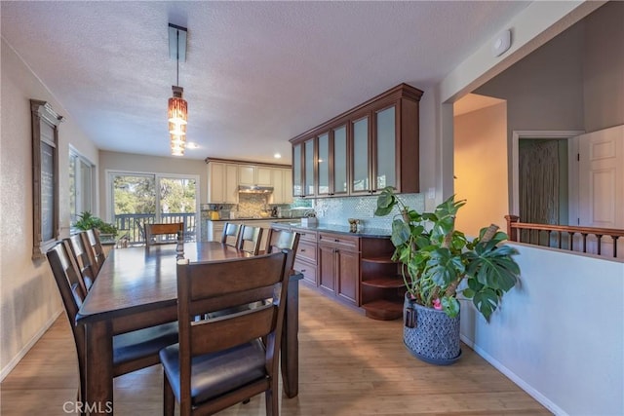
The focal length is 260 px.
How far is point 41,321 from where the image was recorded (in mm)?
2320

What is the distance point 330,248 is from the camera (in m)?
3.23

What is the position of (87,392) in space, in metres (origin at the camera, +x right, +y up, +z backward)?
(-0.88, -0.72, -1.04)

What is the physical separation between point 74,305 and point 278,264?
92cm

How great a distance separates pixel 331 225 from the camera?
162 inches

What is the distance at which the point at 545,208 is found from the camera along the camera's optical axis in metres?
3.78

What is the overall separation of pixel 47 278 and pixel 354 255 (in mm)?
3008

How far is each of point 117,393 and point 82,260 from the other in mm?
856

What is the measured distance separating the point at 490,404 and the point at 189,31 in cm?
293

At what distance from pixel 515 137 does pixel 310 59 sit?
2.79 m

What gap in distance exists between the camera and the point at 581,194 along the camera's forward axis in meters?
3.28

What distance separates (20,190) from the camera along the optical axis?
6.69 ft

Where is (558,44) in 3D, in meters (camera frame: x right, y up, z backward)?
(3.12, 2.08, -3.36)

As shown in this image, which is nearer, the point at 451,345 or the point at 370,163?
the point at 451,345

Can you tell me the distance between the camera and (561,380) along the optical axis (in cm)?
144

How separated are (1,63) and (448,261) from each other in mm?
3276

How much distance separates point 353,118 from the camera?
328 cm

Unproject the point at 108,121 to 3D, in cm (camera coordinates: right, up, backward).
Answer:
(-273, 117, -356)

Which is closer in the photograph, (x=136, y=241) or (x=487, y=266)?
(x=487, y=266)

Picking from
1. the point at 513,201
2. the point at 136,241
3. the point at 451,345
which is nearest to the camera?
the point at 451,345

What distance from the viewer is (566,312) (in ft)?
4.69

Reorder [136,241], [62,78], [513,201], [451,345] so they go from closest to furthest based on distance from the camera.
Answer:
[451,345]
[62,78]
[513,201]
[136,241]

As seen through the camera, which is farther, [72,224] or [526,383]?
[72,224]
